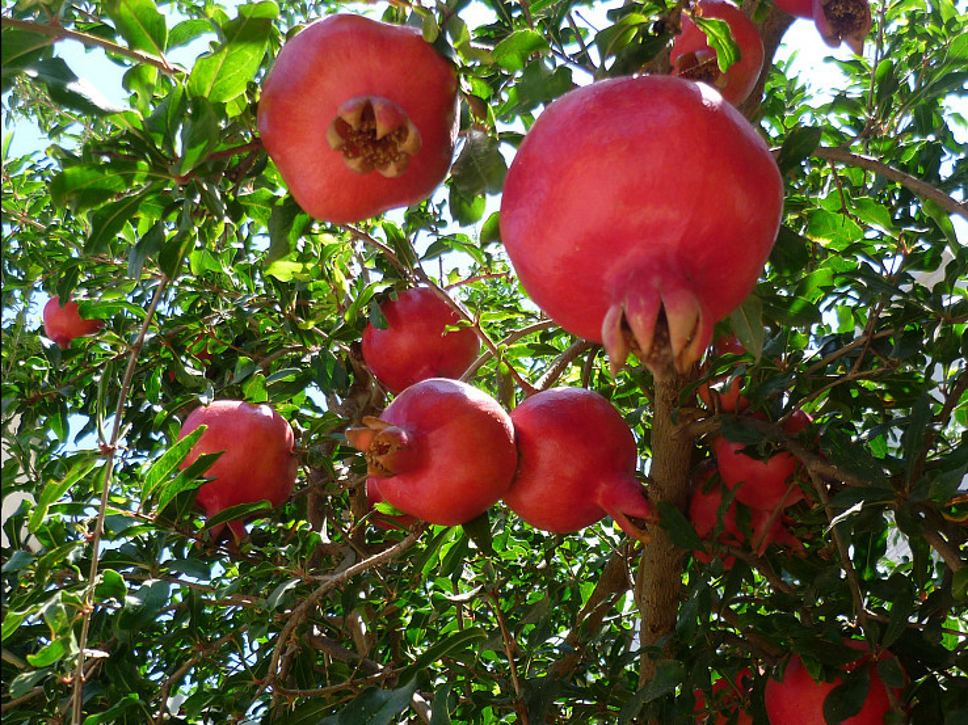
[INFO] the ripe pomegranate at (x=640, y=215) width estimate: 8.9 centimeters
[INFO] the pomegranate calyx at (x=374, y=135) width estimate: 3.3 centimeters
[INFO] the ripe pomegranate at (x=640, y=215) compared to the pomegranate calyx at (x=374, y=135), nearer: the ripe pomegranate
